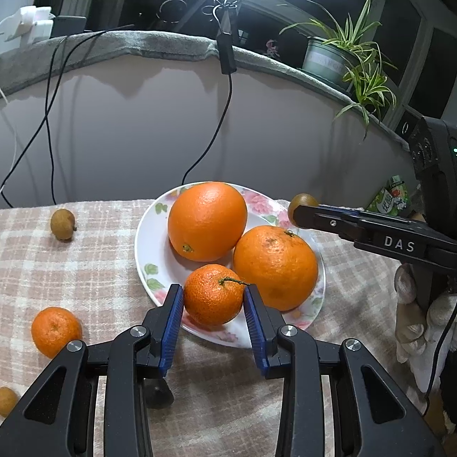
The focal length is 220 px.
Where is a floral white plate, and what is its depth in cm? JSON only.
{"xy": [147, 247], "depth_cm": 16.9}
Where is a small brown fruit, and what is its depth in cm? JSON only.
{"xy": [63, 224], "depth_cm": 16.9}
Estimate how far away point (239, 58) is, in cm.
25.0
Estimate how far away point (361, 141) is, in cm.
44.0
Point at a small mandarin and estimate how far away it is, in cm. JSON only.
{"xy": [213, 294], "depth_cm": 11.3}
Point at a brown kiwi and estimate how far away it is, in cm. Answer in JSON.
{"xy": [304, 201], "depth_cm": 18.1}
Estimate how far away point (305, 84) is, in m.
0.301
